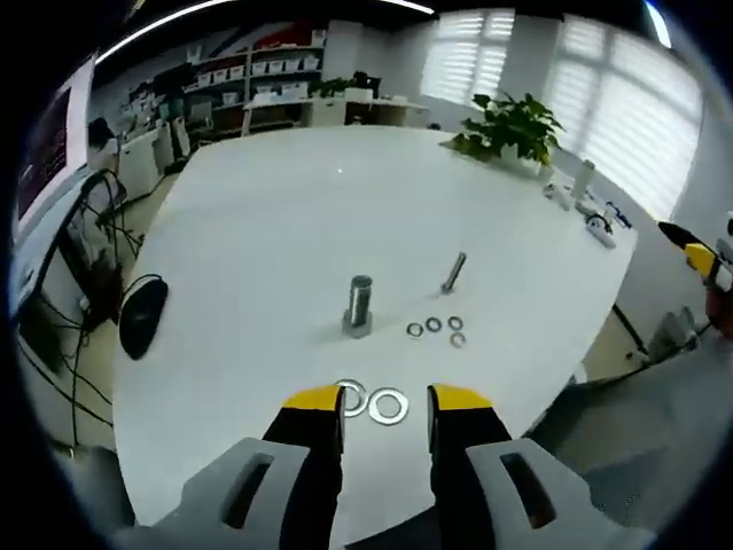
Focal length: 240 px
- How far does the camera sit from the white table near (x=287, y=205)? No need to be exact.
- 16 inches.
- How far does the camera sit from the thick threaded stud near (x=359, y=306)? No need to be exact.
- 9 inches.
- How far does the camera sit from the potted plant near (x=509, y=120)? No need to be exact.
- 26 inches.
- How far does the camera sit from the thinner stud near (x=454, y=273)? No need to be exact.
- 11 inches.
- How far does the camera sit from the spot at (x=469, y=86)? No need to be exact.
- 91 inches.
